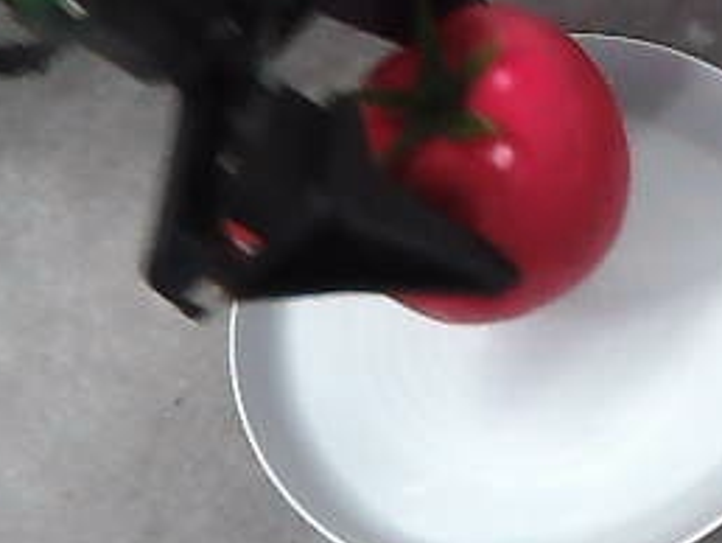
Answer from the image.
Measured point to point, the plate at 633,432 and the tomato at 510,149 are 11 centimeters apart.
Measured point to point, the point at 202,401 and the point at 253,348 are 3 centimeters apart.
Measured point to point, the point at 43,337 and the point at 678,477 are 23 centimeters apart.
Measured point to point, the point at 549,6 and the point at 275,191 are 20 centimeters apart.
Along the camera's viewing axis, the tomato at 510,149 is 31 centimeters out.
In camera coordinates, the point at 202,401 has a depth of 42 centimeters.
